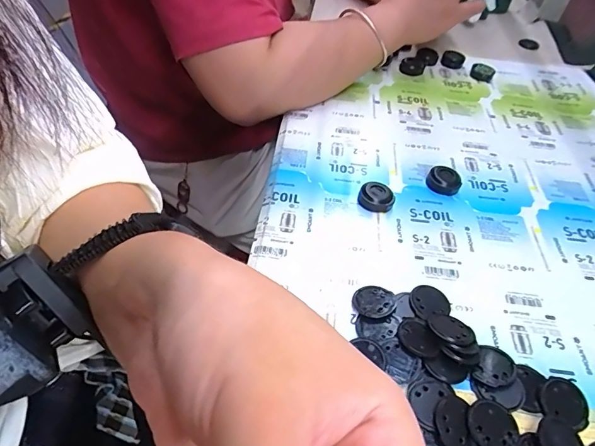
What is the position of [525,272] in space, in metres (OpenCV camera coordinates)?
(0.180, 0.039, 0.329)

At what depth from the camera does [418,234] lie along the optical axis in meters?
0.35

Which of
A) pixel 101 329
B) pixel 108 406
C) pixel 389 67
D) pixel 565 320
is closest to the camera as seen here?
pixel 101 329

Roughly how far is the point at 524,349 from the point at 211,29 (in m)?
0.37

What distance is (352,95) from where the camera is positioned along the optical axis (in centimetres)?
49.1

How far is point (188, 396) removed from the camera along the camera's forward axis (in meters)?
0.09

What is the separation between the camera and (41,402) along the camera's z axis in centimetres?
28.0

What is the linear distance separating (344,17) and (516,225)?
297 millimetres

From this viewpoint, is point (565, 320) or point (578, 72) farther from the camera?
point (578, 72)

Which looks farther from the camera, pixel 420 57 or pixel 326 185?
pixel 420 57

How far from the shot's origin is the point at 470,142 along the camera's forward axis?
17.43 inches

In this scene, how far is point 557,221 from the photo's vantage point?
36.9 cm

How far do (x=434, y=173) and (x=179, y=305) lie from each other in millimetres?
329

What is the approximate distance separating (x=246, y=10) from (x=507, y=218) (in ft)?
1.00

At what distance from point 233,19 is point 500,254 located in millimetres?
315

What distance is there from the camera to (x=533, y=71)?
565mm

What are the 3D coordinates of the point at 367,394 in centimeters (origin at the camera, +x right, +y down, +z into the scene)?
(1.7, 4.1, 10.0)

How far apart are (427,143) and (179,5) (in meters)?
0.28

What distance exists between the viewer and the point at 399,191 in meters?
0.38

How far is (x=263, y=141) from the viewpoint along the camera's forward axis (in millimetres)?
700

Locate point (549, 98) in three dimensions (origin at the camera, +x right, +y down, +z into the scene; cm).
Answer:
(31.3, -15.5, 51.7)

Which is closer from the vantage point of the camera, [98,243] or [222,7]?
[98,243]

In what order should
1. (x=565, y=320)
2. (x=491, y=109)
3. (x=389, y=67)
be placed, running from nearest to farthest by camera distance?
(x=565, y=320)
(x=491, y=109)
(x=389, y=67)
